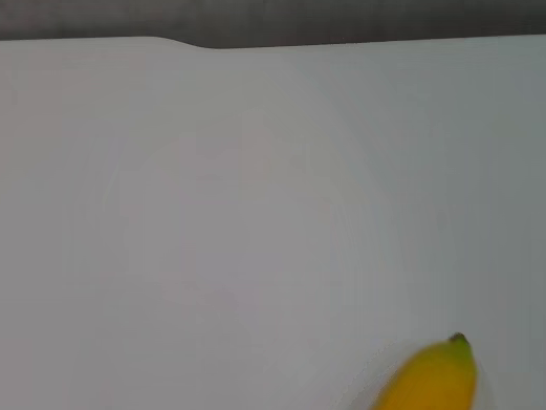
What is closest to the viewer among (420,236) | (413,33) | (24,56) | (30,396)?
(30,396)

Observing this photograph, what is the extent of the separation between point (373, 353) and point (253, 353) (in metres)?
0.062

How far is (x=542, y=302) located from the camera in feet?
1.163

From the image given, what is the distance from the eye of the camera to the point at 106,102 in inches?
17.76

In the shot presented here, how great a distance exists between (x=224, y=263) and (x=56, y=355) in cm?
10.0

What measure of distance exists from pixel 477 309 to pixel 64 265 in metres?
0.227

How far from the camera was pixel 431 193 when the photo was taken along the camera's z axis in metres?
0.405

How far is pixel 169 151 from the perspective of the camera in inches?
16.54

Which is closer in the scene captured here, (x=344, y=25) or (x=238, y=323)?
(x=238, y=323)

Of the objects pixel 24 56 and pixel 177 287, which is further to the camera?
pixel 24 56

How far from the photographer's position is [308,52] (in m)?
0.507

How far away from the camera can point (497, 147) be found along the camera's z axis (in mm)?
441

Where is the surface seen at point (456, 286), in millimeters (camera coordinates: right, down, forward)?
(101, 45, 358)

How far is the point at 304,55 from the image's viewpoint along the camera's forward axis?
19.90 inches

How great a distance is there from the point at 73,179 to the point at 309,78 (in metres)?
0.193

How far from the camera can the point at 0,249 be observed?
364 millimetres

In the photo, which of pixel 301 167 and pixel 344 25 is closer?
pixel 301 167

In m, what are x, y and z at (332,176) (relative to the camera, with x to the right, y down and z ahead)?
(0.038, -0.018, 0.411)

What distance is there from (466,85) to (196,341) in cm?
29.7

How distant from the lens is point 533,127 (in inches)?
18.19

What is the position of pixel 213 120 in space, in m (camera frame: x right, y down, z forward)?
(-0.042, -0.060, 0.444)

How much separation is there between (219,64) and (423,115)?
15.8cm

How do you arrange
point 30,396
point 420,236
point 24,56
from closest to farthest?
point 30,396, point 420,236, point 24,56
